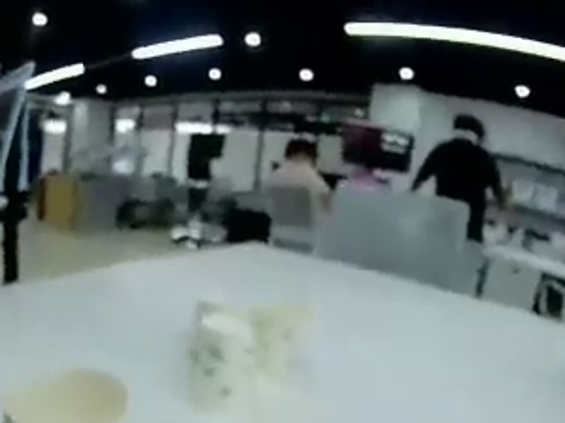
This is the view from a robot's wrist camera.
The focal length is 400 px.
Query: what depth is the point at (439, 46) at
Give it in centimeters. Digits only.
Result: 444
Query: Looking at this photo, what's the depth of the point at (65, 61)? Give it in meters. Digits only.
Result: 5.04
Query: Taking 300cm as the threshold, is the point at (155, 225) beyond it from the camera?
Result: Yes
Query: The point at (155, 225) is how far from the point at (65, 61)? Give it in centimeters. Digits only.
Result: 289
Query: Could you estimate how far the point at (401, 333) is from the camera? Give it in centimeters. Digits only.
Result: 66
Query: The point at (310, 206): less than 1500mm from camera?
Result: No
